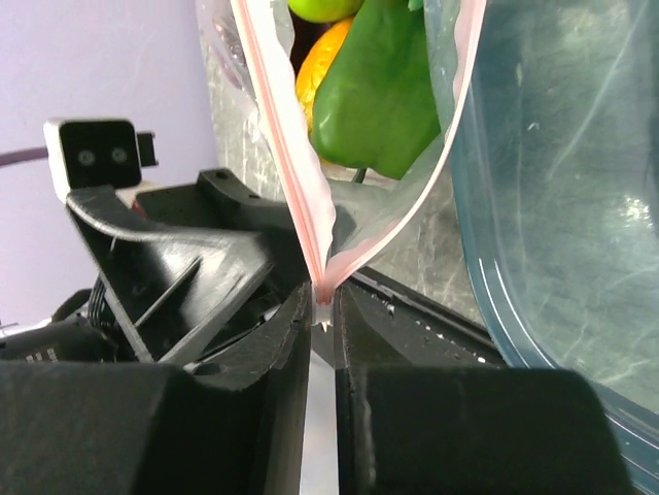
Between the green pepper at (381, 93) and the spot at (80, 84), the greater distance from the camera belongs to the spot at (80, 84).
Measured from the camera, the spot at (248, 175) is 59.1 centimetres away.
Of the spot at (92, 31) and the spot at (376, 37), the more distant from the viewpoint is the spot at (92, 31).
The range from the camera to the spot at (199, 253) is 16.1 centimetres.
